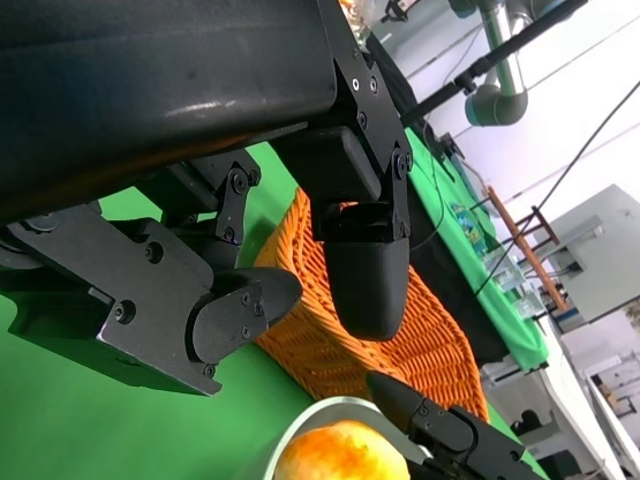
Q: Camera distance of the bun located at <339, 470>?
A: about 188 mm
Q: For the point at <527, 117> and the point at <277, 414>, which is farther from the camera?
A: the point at <527, 117>
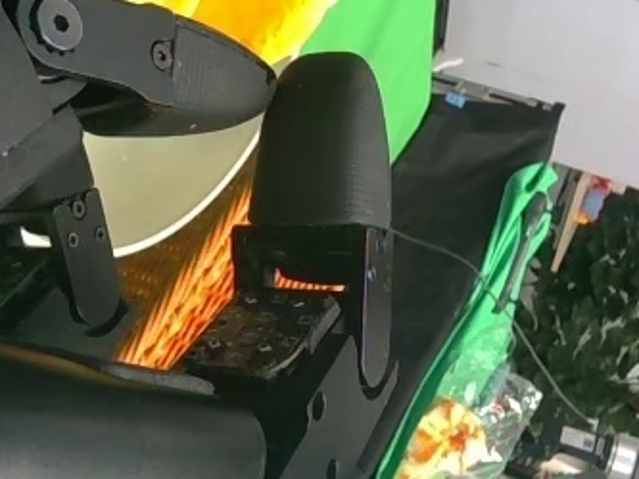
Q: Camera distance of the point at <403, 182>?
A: about 1201 mm
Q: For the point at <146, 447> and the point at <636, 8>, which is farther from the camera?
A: the point at <636, 8>
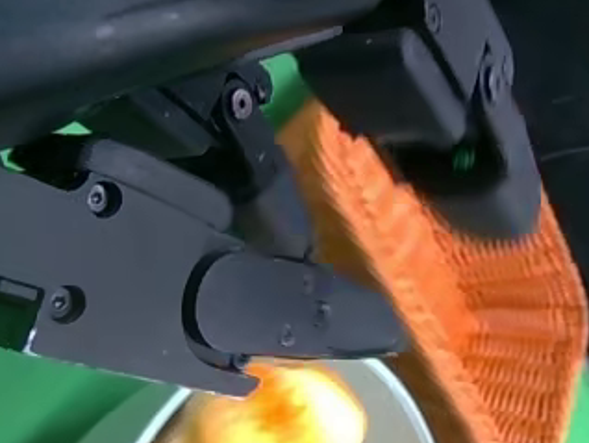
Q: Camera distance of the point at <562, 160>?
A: about 930 mm
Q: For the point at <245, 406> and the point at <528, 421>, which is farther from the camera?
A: the point at <528, 421>
